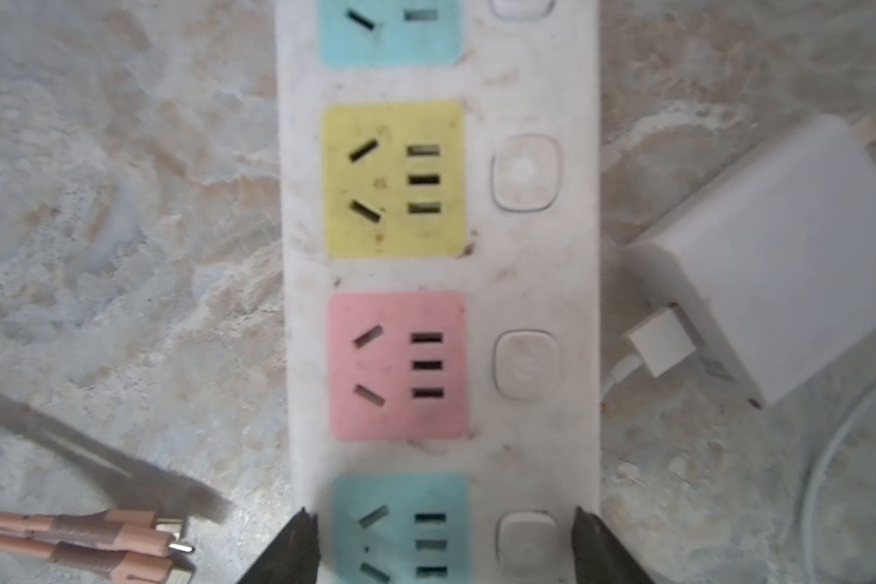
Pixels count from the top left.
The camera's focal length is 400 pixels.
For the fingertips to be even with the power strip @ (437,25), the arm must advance 5.1 cm.
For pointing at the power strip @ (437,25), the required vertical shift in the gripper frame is up.
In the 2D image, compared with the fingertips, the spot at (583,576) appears lower.
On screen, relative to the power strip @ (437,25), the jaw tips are lower.
